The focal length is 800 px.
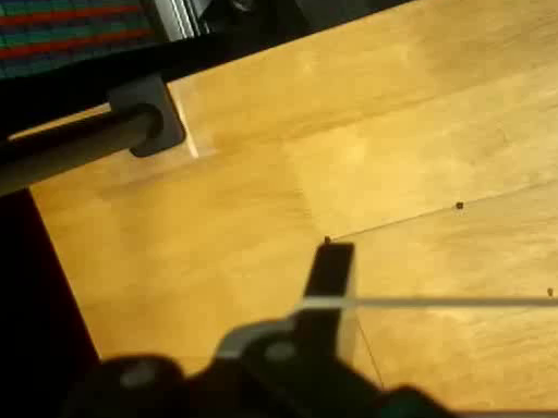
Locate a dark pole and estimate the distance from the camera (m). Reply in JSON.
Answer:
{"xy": [155, 123], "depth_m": 0.601}

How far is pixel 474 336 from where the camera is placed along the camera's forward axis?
0.574 metres

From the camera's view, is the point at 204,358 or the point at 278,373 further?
the point at 204,358

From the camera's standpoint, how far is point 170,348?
26.51 inches

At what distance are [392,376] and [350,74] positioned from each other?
0.232 metres

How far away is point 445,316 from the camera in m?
0.577

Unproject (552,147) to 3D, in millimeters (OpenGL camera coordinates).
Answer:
(180, 40, -510)

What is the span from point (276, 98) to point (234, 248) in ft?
0.405

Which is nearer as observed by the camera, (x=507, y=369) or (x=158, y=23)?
(x=507, y=369)

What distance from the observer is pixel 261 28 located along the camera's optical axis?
1.318 m

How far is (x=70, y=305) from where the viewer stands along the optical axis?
2.234ft

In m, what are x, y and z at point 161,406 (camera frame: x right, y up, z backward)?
(-0.014, -0.025, -0.108)

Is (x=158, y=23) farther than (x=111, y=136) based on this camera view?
Yes

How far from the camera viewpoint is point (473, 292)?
0.563 metres

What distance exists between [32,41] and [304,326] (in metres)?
0.969

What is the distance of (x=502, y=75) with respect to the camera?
0.507 meters

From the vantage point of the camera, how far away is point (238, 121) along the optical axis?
1.929ft

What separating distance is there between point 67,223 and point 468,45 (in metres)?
0.349
